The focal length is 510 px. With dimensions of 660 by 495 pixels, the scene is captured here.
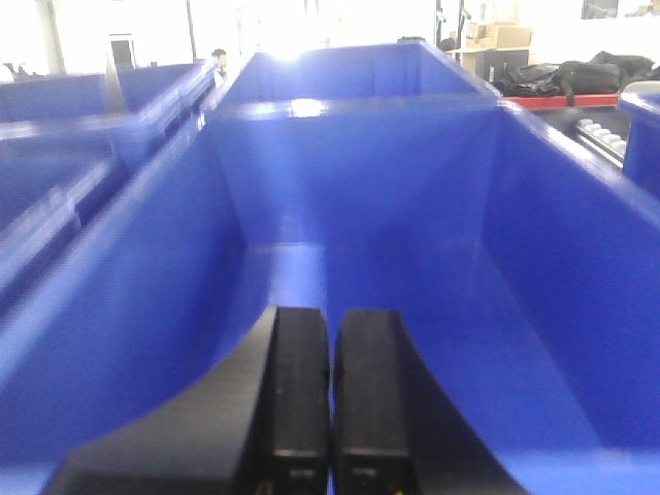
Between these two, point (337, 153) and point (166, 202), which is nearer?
point (166, 202)

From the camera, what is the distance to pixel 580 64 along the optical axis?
2.300m

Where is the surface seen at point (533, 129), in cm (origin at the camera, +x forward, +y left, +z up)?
(47.0, -19.8, 8.7)

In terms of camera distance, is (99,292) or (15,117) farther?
(15,117)

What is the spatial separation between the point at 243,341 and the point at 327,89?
0.946 metres

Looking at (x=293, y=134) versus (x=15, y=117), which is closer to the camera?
(x=293, y=134)

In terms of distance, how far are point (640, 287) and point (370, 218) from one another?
12.76 inches

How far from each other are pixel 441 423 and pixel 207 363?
0.398 metres

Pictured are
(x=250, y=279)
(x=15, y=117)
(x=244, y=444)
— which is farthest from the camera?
(x=15, y=117)

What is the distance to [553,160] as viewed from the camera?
1.395 ft

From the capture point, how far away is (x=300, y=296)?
1.738ft

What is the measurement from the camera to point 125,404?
0.318 meters

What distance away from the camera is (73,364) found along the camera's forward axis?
264mm

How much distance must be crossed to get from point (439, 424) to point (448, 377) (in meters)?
0.365

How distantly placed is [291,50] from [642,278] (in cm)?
82.7

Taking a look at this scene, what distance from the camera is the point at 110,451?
6.2 cm

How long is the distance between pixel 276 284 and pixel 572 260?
29.0cm

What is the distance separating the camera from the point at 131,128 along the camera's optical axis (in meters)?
0.465

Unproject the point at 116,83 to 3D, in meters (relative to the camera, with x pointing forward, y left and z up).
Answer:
(0.733, 0.288, 0.201)

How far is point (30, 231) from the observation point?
33.0 cm

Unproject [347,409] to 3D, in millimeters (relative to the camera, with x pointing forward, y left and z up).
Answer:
(80, -5, -29)

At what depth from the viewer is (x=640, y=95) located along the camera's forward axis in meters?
0.546

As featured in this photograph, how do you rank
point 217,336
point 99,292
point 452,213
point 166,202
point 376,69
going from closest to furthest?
1. point 99,292
2. point 166,202
3. point 217,336
4. point 452,213
5. point 376,69
